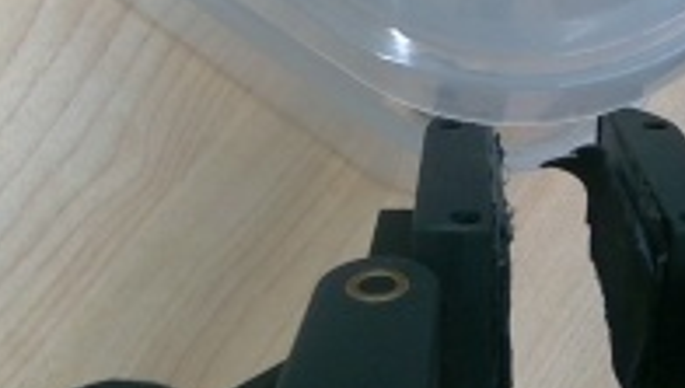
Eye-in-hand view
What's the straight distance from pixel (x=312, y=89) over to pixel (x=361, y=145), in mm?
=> 22 mm
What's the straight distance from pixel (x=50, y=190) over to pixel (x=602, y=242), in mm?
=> 175 mm
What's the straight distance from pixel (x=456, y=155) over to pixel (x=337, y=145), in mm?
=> 132 mm
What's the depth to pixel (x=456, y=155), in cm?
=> 10.3 cm
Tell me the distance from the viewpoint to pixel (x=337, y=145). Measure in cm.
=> 23.3 cm
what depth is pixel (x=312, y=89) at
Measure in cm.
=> 23.3 cm
